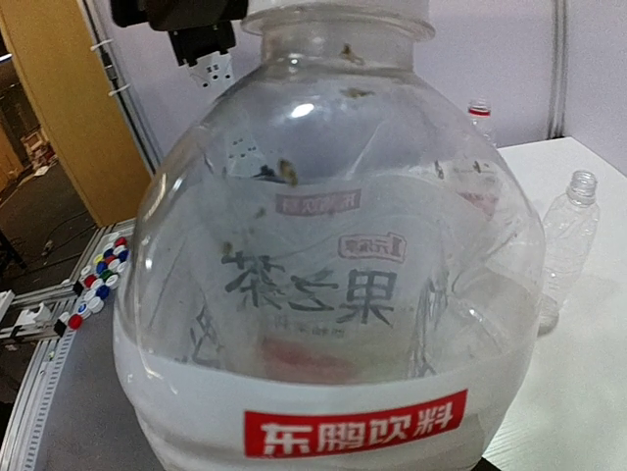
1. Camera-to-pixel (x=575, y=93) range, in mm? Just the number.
583
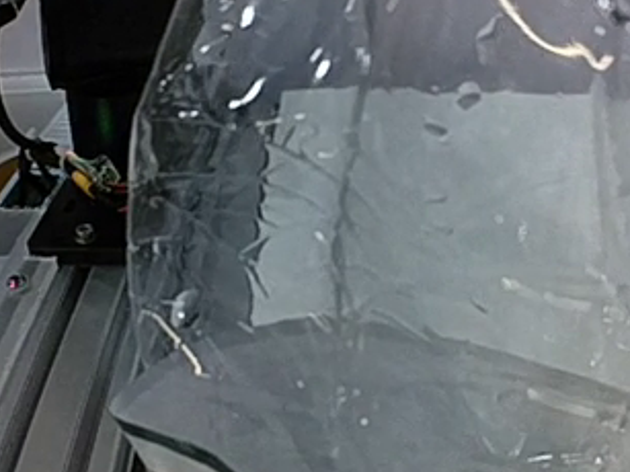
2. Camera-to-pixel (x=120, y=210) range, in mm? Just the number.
379
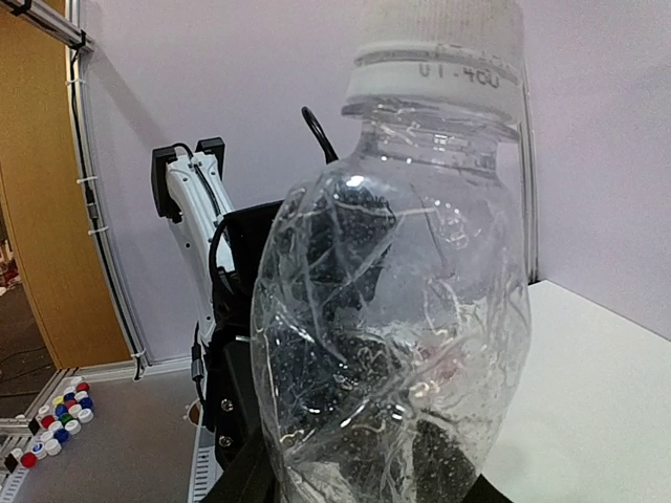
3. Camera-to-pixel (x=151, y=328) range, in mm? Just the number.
746
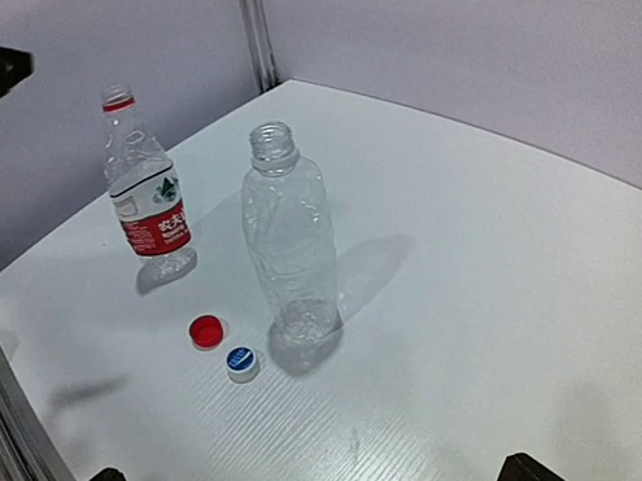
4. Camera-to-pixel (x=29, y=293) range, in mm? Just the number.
503
